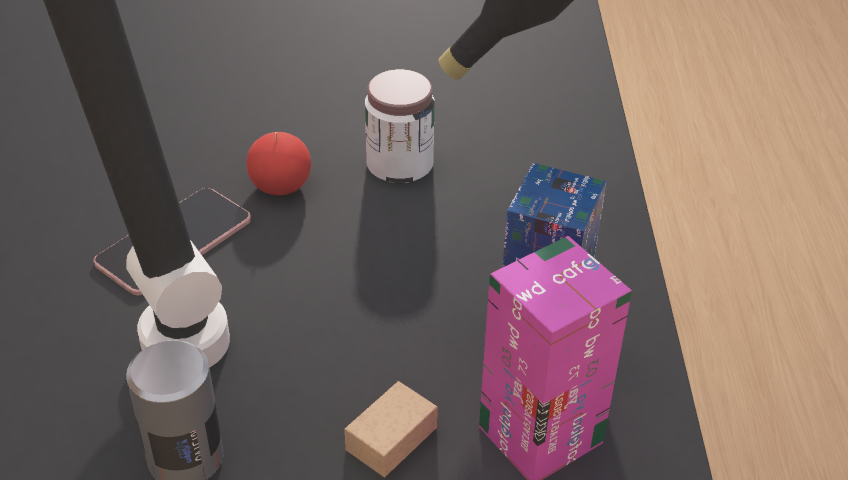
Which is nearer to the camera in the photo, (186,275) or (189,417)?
(189,417)

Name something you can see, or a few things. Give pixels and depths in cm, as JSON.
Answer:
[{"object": "jar", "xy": [399, 126], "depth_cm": 123.4}]

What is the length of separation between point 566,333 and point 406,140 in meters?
0.43

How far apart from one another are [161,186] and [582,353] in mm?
371

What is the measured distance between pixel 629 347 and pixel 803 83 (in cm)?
204.2

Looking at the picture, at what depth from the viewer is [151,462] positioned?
3.191 feet

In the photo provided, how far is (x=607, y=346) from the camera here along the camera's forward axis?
0.93 meters

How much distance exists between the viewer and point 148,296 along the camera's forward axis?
1.02m

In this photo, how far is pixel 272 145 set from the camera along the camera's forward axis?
123.9cm

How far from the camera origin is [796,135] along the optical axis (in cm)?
277.2

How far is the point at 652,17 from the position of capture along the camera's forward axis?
10.379 feet

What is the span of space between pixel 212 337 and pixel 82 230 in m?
0.25

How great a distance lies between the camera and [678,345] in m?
1.12

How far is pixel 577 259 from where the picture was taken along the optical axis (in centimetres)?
92.2

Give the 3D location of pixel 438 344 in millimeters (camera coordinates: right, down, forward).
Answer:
(14, 102, 1114)

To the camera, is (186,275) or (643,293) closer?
(186,275)

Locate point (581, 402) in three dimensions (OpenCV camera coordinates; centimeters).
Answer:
(13.1, 13.6, 95.7)

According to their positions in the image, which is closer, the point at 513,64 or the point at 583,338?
the point at 583,338
